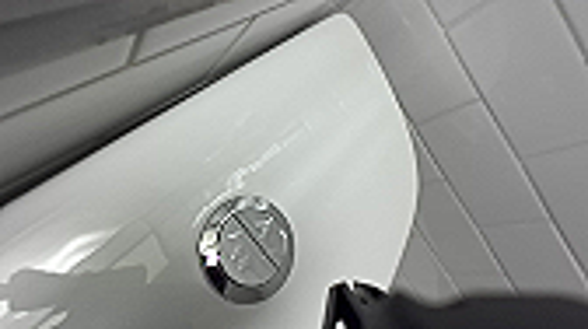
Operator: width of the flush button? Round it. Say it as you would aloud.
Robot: Six centimetres.
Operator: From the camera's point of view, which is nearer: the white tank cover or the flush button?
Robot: The flush button.
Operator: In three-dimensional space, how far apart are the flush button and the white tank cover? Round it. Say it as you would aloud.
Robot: Eleven centimetres.
